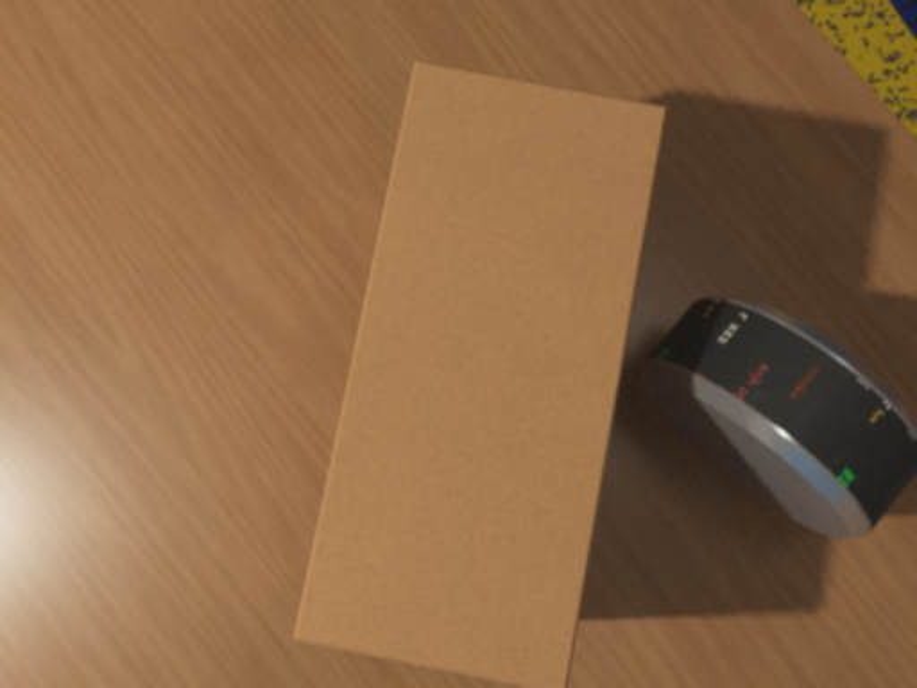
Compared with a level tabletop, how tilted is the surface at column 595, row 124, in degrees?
Approximately 0 degrees.
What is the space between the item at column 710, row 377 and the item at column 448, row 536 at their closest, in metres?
Approximately 0.015 m.
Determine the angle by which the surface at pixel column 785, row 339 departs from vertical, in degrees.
Approximately 61 degrees.
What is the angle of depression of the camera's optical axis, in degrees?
Approximately 83 degrees.
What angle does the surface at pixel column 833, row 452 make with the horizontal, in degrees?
Approximately 10 degrees.
